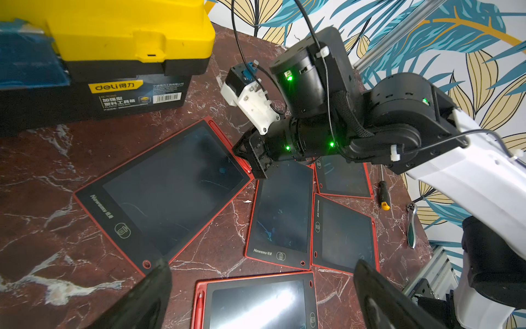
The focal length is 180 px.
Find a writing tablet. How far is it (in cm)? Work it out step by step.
Position in the image: (156, 200)
Opposite edges: (140, 154), (199, 232)
Apparent size = √((199 - 140)² + (232 - 154)²) = 98 px
True size ≈ 14.3 cm
Distance from the camera = focal length · true size / apparent size = 180 · 14.3 / 98 = 26.3 cm
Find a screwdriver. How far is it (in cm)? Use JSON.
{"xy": [384, 191], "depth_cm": 55.9}
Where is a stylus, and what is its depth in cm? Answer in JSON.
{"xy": [200, 302], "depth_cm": 25.6}
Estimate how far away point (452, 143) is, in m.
0.160
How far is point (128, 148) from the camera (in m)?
0.275
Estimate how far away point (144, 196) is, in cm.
26.3
